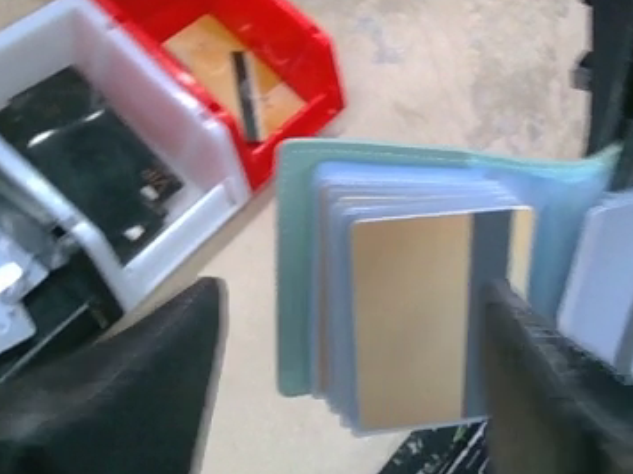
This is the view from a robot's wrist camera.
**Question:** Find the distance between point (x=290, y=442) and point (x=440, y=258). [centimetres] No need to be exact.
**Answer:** approx. 33 centimeters

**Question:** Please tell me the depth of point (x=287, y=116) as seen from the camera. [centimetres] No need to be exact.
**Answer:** approx. 58 centimeters

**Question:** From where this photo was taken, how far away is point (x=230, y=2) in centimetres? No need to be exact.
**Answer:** approx. 57 centimeters

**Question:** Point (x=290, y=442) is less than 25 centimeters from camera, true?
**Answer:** no

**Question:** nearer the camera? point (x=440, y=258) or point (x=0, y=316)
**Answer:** point (x=440, y=258)

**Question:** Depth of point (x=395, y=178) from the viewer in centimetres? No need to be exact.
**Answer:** approx. 21 centimeters

